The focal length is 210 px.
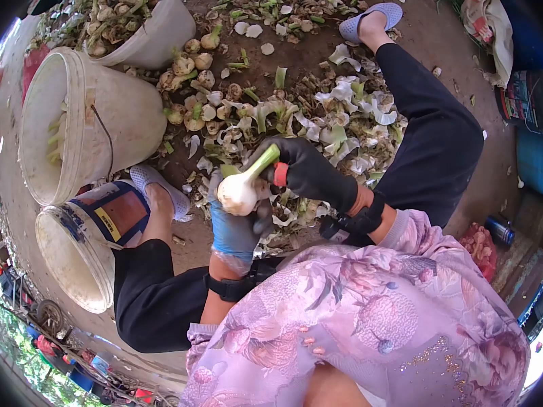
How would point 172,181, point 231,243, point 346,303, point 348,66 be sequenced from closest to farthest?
point 346,303 < point 231,243 < point 348,66 < point 172,181

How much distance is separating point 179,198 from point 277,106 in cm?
37.4

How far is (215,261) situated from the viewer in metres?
0.28

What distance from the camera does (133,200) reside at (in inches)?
20.16

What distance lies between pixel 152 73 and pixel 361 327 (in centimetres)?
73.7

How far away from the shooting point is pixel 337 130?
46.5cm

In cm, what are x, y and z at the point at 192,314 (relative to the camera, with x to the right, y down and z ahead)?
(-13.0, 18.3, 28.8)

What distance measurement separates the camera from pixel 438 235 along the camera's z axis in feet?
0.73

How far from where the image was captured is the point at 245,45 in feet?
1.50

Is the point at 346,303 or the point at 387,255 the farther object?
the point at 387,255

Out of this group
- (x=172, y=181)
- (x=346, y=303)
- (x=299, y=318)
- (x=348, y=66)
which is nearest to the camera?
(x=346, y=303)

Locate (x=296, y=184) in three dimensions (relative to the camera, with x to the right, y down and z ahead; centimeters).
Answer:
(2.8, -2.2, 23.3)

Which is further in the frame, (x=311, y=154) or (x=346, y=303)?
(x=311, y=154)

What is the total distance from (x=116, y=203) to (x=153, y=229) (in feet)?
0.45

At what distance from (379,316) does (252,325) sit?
0.13 metres

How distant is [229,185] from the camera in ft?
0.81

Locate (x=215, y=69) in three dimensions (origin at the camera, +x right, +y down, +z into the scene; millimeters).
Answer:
(-156, -373, 475)

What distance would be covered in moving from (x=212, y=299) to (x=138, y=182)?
460mm

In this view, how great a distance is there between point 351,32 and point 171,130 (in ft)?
1.88

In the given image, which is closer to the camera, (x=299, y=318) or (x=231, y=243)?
(x=299, y=318)

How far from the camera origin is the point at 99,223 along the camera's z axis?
0.36 meters

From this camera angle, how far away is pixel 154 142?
504 mm

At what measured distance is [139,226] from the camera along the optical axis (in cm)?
50.3
